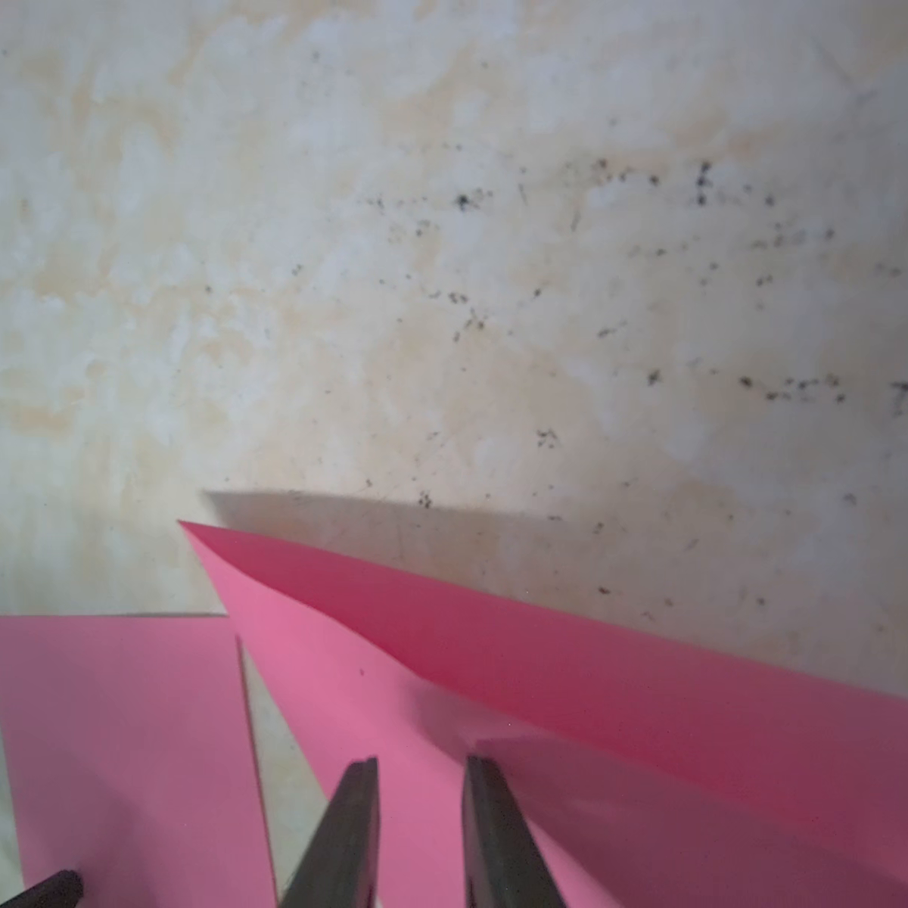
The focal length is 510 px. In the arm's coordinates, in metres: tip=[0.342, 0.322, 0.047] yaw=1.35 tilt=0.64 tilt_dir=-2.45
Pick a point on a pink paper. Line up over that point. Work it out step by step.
Pink paper: at (119, 694)
Where the gripper would land: (452, 741)
Gap right in the image ≈ -0.152 m
Gap up in the image ≈ -0.036 m, after correcting for the viewing angle (in raw pixels, the point is above the landing spot)
Image right, in the arm's axes = (cos(yaw), sin(yaw)) = (cos(1.35), sin(1.35)) = (0.219, 0.976)
Image up, in the arm's axes = (-sin(yaw), cos(yaw)) = (-0.976, 0.219)
Move = gap right × image right + gap up × image up = -0.152 × (0.219, 0.976) + (-0.036) × (-0.976, 0.219) = (0.002, -0.156) m
New position = tip + move = (0.342, 0.322) + (0.002, -0.156) = (0.344, 0.166) m
Length of the move = √(0.002² + (-0.156)²) = 0.156 m
Already lined up (within 0.02 m)? 0.156 ≥ 0.02, so no
